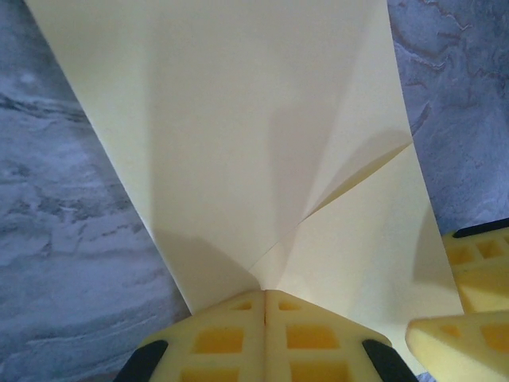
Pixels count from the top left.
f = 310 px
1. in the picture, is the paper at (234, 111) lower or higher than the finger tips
higher
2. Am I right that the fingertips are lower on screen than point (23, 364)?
no
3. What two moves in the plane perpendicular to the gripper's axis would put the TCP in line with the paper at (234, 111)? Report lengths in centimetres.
left: 0.7, then up: 5.7
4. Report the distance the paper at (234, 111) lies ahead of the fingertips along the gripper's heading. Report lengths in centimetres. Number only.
0.6
